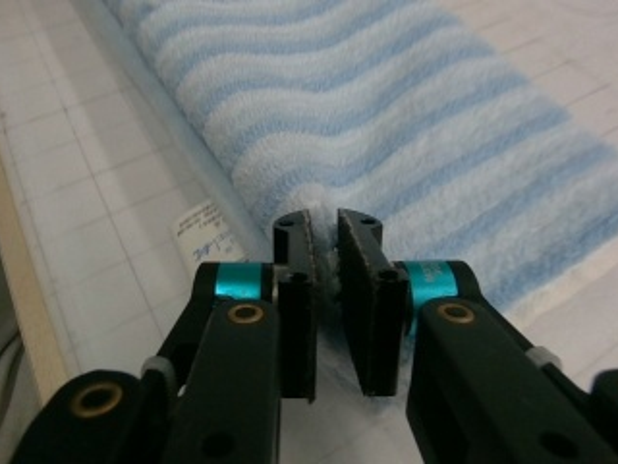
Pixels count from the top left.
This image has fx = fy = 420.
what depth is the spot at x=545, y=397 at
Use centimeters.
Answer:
5.3 centimeters.
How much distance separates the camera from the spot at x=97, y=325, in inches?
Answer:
4.7 inches.
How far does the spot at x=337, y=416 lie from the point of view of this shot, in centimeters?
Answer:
11.3 centimeters.
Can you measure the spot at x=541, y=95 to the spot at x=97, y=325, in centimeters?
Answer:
18.0 centimeters.
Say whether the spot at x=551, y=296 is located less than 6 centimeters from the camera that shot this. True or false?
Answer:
False.
